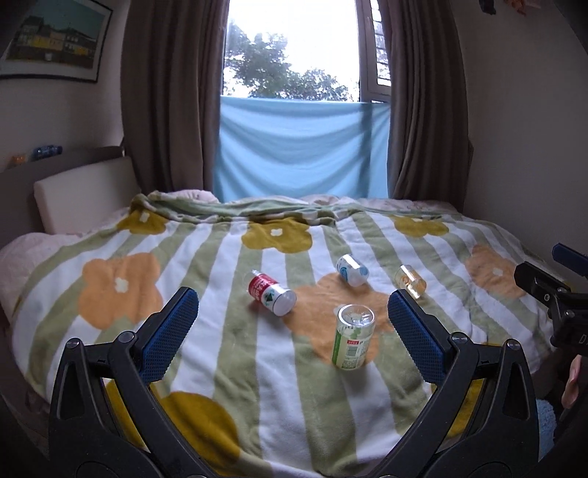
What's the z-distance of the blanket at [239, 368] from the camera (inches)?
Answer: about 12.5 inches
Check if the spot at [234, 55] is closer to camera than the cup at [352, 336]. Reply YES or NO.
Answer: NO
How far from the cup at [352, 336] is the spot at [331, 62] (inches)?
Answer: about 57.0 inches
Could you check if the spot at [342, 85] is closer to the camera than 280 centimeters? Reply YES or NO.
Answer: YES
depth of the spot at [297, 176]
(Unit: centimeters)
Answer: about 132.9 centimeters
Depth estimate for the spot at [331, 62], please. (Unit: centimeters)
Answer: about 112.1 centimeters
